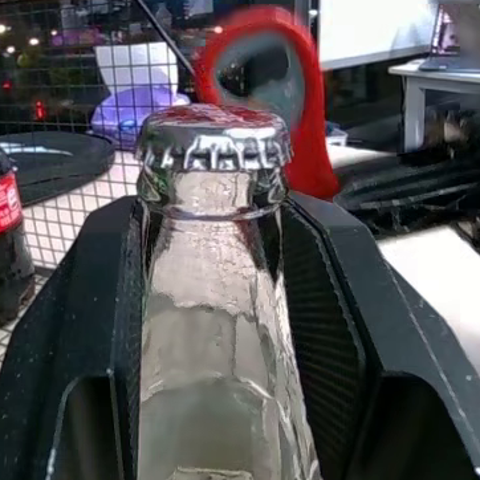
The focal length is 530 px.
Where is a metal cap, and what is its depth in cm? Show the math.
Pixel: (184, 137)
Endpoints: (139, 137), (288, 137)
Apparent span = 288 - 139 = 149 px
True span ≈ 2.8 cm
Distance from the camera = focal length × true span / apparent span = 530 × 2.8 / 149 = 10.0 cm
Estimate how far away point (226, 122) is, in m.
0.096
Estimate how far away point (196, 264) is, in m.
0.097
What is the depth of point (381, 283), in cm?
7.1
